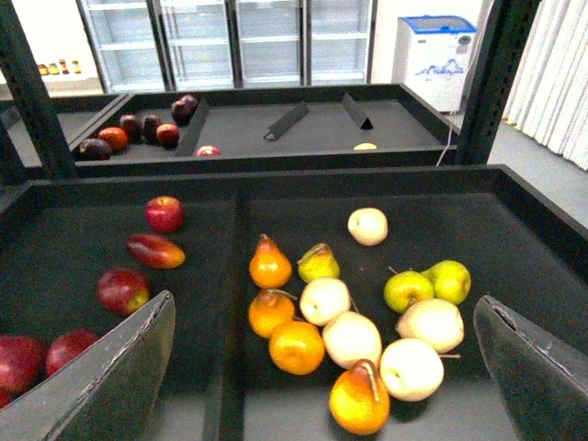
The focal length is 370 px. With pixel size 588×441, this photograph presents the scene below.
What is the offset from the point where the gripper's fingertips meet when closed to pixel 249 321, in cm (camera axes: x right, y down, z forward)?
(-8.2, 13.6, 50.2)

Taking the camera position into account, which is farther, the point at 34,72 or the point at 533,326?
the point at 34,72

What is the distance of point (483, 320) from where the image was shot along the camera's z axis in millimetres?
96

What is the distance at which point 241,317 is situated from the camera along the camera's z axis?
0.589 m

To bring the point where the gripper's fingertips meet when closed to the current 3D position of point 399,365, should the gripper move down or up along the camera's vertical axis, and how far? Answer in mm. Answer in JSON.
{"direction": "down", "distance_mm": 162}

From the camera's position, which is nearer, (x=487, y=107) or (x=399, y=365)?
(x=399, y=365)

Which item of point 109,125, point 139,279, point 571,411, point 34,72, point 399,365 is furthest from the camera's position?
point 109,125

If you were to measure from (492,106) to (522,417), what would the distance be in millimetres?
996

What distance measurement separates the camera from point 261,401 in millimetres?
501

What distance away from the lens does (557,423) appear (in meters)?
0.073

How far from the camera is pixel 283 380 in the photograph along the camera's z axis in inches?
20.63

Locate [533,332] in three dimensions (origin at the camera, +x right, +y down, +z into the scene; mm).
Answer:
(54, 24, 82)

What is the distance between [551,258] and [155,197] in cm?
90.1

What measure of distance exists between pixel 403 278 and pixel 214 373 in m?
0.342

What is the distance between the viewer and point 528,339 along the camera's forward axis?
8.0 centimetres

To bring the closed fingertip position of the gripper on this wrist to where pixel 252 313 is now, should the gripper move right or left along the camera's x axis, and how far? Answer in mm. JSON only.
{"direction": "left", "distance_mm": 75}

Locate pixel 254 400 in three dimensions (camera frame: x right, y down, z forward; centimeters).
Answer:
(-5.4, 24.2, 50.3)

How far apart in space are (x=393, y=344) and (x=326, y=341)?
9.4cm

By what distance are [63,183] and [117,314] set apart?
18.09 inches

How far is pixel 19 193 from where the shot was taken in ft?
2.854

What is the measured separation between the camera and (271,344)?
0.534 m

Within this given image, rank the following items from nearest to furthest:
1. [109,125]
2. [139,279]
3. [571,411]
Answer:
[571,411]
[139,279]
[109,125]

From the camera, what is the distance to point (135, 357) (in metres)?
0.078

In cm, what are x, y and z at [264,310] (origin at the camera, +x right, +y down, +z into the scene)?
(-4.7, 13.4, 57.5)

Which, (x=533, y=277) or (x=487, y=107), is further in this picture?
(x=487, y=107)

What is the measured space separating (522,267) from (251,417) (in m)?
0.588

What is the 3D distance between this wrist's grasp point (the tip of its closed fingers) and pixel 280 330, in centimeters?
45.5
